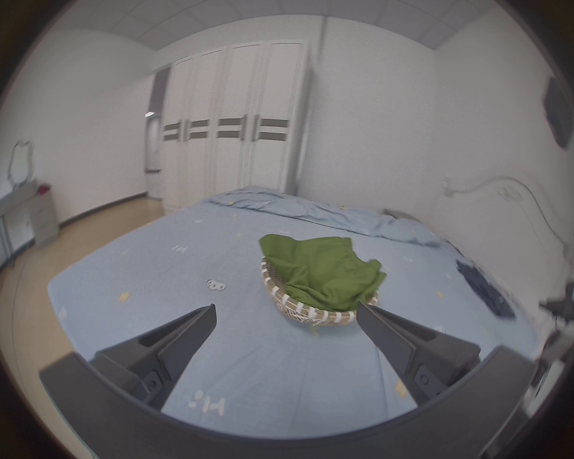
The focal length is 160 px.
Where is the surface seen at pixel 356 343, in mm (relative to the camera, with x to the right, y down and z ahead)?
(141, 231, 255)

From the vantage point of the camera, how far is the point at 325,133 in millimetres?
1569

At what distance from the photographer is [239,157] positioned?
134.0 centimetres

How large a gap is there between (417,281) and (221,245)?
2.448 feet

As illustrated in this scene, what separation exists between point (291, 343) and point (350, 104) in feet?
6.937

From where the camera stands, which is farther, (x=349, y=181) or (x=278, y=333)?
(x=349, y=181)

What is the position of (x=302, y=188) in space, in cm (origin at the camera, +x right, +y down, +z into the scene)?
(19.0, -50.7, 186.5)

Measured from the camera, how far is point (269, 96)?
108.7 cm

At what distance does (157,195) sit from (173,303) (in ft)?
9.933

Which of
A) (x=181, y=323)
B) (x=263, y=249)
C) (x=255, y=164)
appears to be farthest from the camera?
(x=255, y=164)

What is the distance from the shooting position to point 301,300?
25.7cm

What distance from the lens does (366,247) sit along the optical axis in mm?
671

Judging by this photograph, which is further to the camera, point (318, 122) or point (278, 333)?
point (318, 122)

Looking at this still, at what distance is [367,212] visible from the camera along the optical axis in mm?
1043

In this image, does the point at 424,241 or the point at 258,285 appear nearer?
the point at 258,285

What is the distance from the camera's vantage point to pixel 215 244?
1.733ft

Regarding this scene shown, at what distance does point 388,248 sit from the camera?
0.699 metres

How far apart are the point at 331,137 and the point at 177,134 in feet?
5.705

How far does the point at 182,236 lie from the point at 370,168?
1.916 metres

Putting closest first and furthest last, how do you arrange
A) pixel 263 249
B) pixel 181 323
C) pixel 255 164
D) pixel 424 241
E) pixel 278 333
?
pixel 181 323
pixel 278 333
pixel 263 249
pixel 424 241
pixel 255 164

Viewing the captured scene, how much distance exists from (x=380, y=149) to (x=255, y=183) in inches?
58.19

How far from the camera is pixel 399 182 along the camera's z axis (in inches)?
62.92

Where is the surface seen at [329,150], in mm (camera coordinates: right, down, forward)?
(488, -919, 1634)
